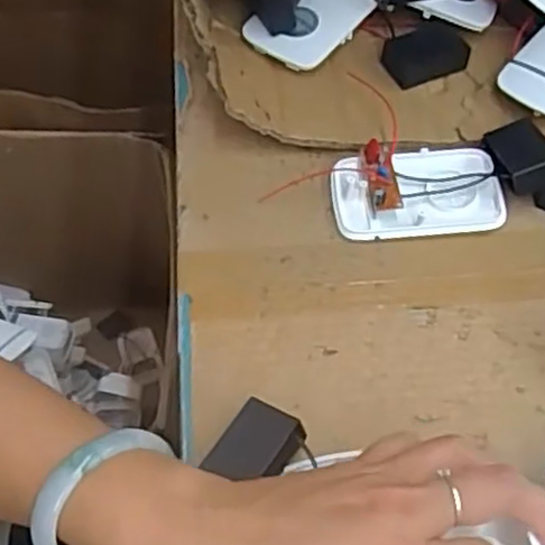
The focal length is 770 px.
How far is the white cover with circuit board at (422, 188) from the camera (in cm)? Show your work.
Opposite edges: (330, 203), (503, 189)
True size ≈ 9.9 cm
Size in pixels = √((503 − 330)² + (203 − 189)²) = 174 px
Depth = focal length × true size ÷ size in pixels = 770 × 9.9 ÷ 174 = 43.8 cm
